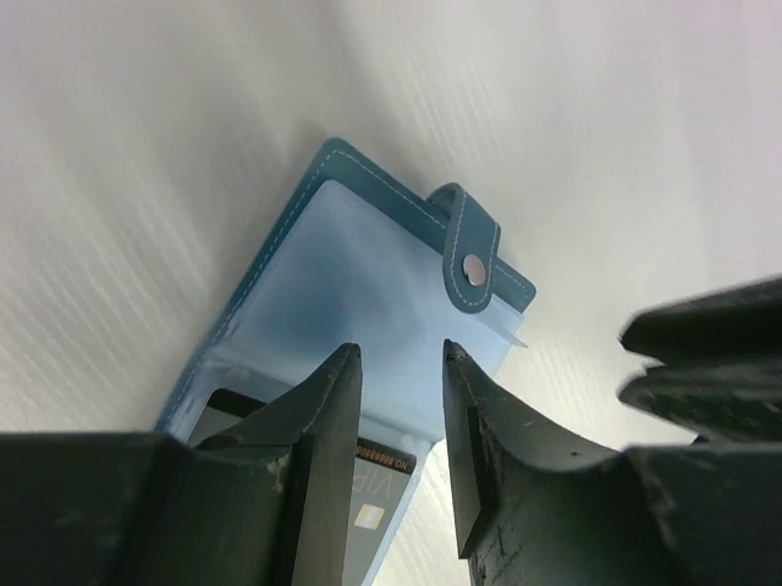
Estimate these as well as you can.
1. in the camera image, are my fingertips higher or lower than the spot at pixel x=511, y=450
higher
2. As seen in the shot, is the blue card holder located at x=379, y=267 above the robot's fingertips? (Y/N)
Y
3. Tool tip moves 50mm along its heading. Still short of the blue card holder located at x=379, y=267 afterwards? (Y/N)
N
